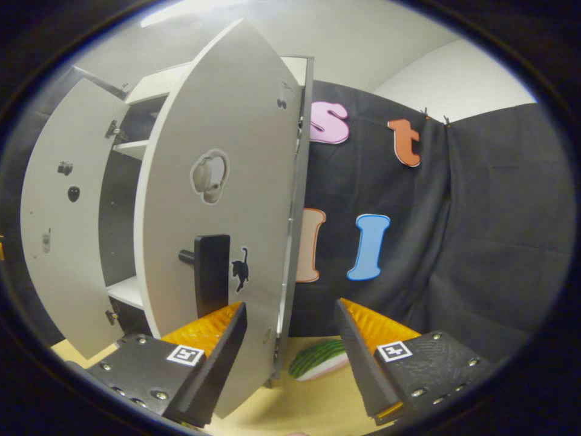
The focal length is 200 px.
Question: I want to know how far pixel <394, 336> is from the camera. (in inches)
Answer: Approximately 3.1 in.

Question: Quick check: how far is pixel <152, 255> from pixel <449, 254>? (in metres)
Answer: Straight line: 1.050 m.

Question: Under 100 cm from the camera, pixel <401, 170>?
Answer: Yes.

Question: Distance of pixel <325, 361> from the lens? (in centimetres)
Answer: Looks like 45.0 cm.

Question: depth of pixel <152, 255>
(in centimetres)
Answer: I'd estimate 10.4 cm.

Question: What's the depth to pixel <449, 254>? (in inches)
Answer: Somewhere near 26.9 in.

